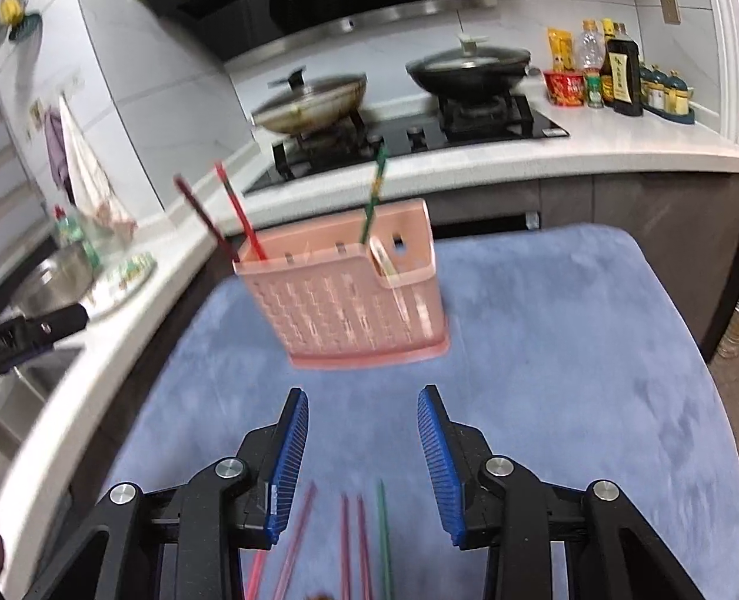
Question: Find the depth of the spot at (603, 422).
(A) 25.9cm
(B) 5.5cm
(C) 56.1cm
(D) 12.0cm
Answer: (A)

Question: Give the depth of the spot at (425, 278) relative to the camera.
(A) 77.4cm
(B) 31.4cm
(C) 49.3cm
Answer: (B)

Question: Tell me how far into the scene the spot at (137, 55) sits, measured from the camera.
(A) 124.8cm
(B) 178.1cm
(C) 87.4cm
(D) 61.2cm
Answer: (D)

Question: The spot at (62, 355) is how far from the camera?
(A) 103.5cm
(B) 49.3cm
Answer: (B)

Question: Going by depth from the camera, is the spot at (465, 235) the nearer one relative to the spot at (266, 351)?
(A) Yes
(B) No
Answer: (B)

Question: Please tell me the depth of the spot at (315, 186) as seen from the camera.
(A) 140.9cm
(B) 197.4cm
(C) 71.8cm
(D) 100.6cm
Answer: (C)

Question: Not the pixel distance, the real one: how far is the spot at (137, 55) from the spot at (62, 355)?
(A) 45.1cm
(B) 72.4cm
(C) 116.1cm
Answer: (B)

